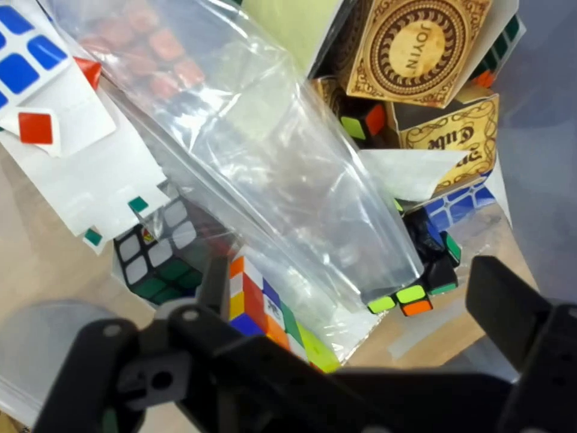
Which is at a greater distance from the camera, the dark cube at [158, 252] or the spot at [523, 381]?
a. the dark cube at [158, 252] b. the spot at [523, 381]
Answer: a
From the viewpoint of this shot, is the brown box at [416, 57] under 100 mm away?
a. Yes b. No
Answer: b
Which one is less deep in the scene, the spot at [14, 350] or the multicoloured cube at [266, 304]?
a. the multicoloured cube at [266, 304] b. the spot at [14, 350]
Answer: a
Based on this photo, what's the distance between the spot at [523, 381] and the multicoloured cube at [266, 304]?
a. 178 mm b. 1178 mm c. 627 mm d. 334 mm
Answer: a
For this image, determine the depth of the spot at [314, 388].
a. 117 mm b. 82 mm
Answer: b
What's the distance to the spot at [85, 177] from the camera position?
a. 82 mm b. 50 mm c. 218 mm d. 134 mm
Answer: c
